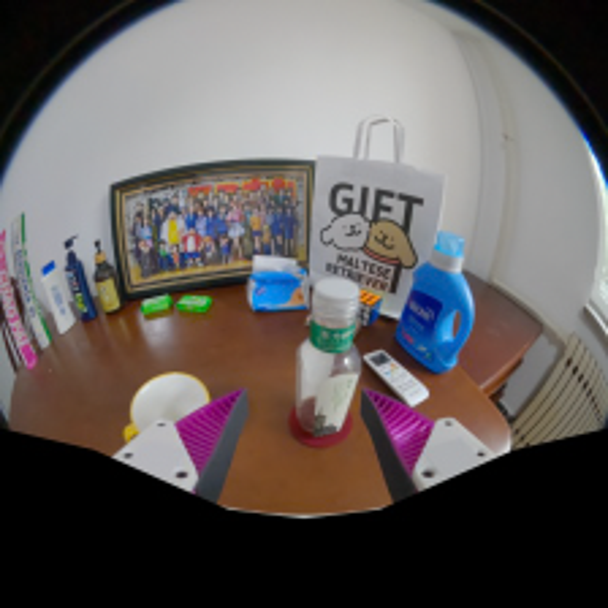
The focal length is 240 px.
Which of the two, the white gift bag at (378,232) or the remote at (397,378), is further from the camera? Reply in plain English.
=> The white gift bag is farther.
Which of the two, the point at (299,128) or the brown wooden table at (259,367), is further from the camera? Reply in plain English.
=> The point at (299,128) is farther.
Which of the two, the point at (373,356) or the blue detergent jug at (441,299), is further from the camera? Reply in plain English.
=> The point at (373,356) is farther.
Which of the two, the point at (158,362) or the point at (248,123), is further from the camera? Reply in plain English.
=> The point at (248,123) is farther.
